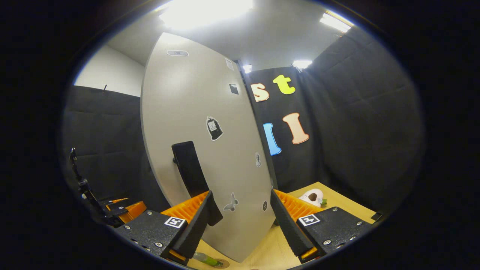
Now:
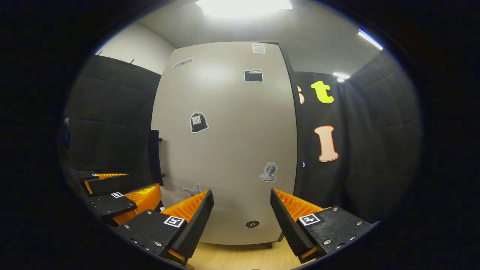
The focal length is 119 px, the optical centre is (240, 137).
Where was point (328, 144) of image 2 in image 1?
[297, 128]
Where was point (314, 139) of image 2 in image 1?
[284, 126]
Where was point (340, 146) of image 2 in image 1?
[308, 127]
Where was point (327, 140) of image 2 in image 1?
[296, 125]
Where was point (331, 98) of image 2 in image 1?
[293, 88]
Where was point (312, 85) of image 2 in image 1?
[273, 80]
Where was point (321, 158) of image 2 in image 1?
[294, 141]
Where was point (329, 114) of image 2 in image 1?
[293, 103]
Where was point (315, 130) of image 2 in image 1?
[284, 119]
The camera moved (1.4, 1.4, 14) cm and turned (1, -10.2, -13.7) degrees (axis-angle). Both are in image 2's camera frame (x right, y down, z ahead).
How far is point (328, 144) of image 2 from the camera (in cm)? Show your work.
Same point in image 1: (297, 128)
Lens distortion: too large to triangulate
Depth ≈ 67.7 cm
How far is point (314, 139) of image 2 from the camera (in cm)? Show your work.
Same point in image 1: (284, 126)
Lens distortion: too large to triangulate
Depth ≈ 72.0 cm
